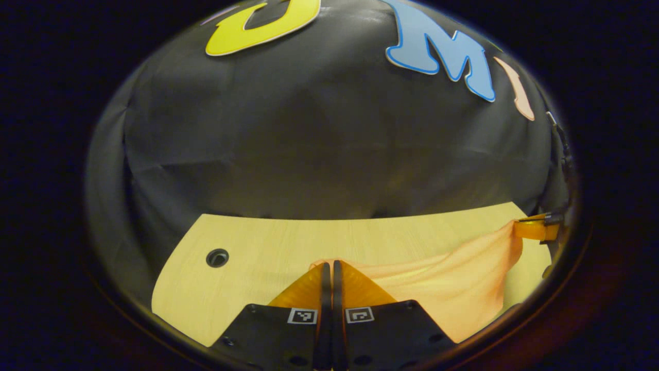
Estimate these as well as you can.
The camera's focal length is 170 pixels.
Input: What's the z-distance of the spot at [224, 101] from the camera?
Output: around 22 cm
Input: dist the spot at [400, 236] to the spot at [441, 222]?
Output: around 13 cm
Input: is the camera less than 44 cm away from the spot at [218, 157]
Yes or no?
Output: yes
